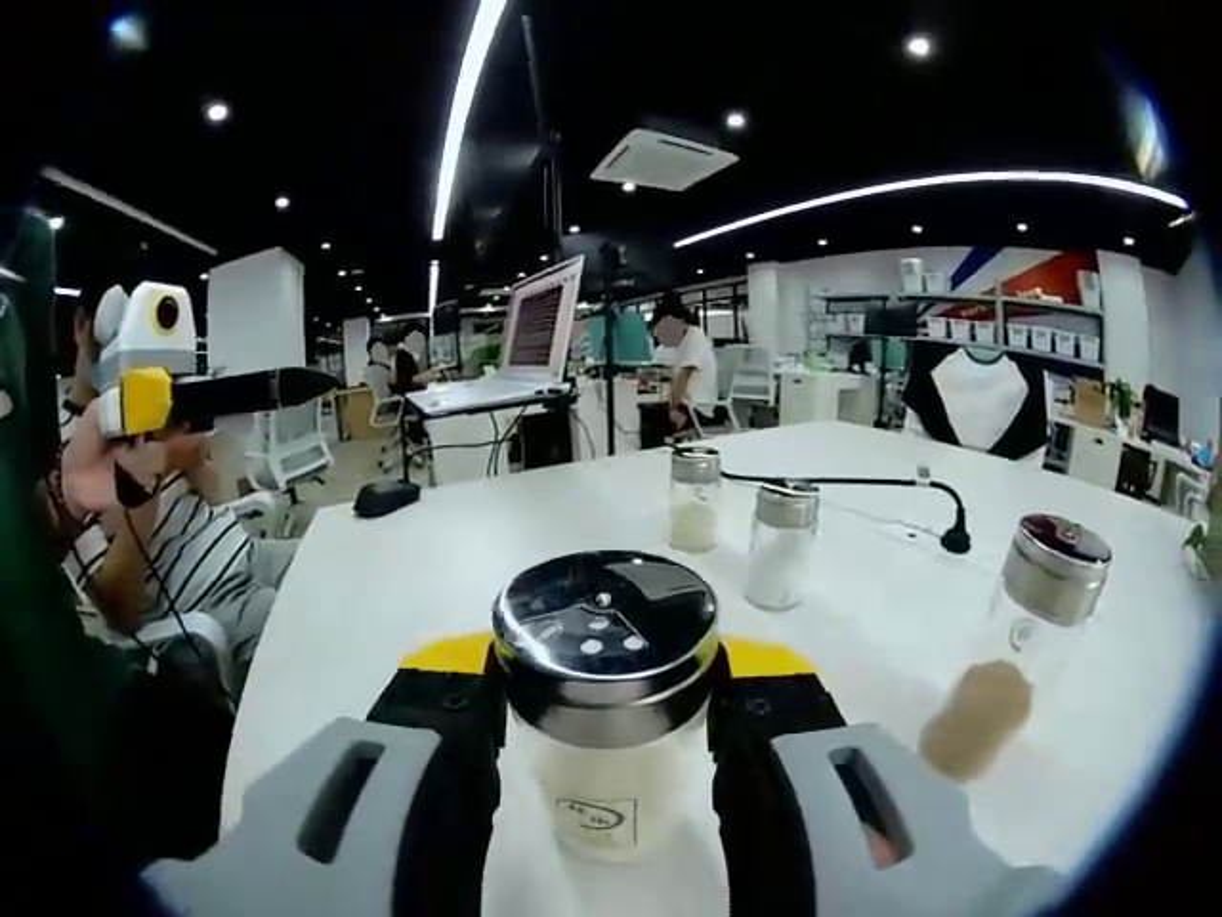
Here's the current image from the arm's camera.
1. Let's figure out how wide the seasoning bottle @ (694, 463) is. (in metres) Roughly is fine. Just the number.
0.04
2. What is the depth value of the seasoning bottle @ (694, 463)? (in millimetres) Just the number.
334
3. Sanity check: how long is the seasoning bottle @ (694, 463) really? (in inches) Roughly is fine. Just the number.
4
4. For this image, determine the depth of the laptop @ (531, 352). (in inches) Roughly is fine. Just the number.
31
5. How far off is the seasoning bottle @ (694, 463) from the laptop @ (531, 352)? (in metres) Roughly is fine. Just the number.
0.55
